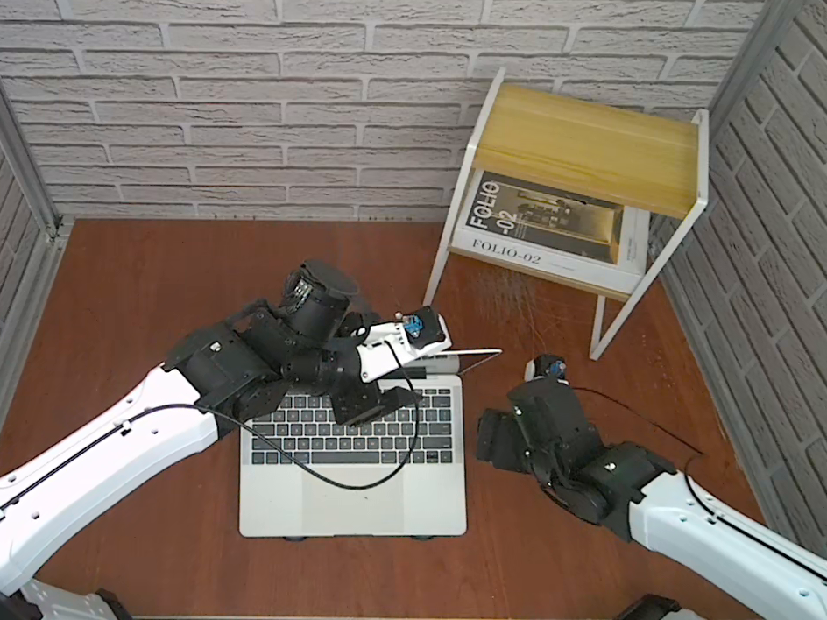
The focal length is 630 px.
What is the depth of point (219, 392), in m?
0.488
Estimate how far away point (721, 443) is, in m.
0.954
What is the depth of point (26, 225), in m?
1.200
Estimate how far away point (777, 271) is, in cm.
93.8
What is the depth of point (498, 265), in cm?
96.0
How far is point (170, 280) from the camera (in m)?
1.142
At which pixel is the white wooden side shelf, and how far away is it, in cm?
(630, 156), 86.7 cm
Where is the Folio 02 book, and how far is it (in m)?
(512, 217), 0.962 m
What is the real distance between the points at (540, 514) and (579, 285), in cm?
33.1
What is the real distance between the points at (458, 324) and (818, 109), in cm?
57.9
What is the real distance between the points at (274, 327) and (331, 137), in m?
0.651
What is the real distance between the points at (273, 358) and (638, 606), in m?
0.507
